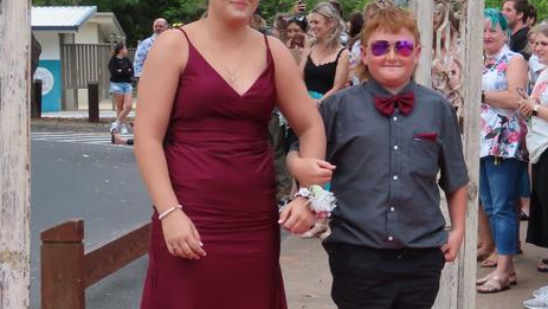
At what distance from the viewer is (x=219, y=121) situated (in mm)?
3723

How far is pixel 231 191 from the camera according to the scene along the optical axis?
147 inches

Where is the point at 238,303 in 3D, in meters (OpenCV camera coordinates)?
(-0.13, 0.54, 3.83)

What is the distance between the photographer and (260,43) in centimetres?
389

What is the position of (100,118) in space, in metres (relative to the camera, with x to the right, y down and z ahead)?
(-4.54, -0.93, 27.94)

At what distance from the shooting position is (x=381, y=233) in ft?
13.0

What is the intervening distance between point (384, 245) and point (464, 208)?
450 mm

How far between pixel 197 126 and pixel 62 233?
9.49 feet

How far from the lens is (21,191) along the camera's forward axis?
13.1ft

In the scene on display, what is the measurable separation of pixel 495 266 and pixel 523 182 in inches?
27.7

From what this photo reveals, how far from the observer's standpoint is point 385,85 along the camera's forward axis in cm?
411

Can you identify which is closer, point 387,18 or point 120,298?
point 387,18

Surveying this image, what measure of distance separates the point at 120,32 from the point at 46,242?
39.4 m

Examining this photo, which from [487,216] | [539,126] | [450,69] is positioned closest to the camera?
[450,69]

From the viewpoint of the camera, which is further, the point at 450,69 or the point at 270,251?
the point at 450,69

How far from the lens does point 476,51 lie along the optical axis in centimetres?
507

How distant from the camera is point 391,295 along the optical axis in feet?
13.2

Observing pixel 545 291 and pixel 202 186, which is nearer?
pixel 202 186

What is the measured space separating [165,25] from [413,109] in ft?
38.3

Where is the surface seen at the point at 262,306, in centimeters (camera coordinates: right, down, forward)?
(-4, 55, 390)

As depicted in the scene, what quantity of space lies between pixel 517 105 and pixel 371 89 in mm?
3310

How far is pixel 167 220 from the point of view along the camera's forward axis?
363 cm

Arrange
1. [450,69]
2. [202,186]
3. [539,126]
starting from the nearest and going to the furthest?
[202,186], [450,69], [539,126]
